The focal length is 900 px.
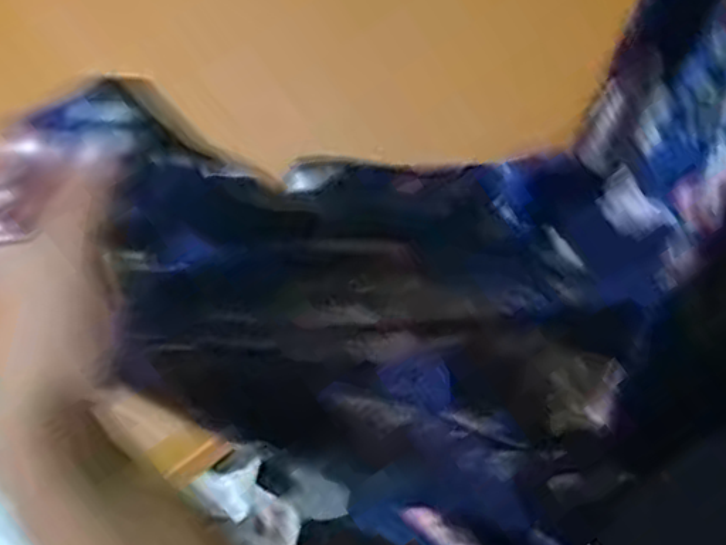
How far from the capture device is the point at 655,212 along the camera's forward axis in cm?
54.2

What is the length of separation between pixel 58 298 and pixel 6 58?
49.2cm

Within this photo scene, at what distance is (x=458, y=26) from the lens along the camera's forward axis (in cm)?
91.7

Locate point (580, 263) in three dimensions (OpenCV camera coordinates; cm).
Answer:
(14.2, -0.6, 57.1)

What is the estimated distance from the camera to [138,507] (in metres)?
0.38

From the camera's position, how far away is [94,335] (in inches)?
15.19

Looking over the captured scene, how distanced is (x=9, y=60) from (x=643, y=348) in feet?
1.88

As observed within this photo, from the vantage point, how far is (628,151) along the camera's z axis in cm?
56.2

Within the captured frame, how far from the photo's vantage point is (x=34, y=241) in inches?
15.10

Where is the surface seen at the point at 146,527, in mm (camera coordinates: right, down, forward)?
(-77, 98, 384)

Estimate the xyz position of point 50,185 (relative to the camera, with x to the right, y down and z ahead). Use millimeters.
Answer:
(-114, -34, 393)

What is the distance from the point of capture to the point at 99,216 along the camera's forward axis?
15.45 inches

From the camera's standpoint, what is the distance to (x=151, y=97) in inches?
17.32

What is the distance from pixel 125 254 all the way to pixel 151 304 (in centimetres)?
2.2

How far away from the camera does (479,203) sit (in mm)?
592

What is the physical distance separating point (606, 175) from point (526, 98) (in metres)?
0.37
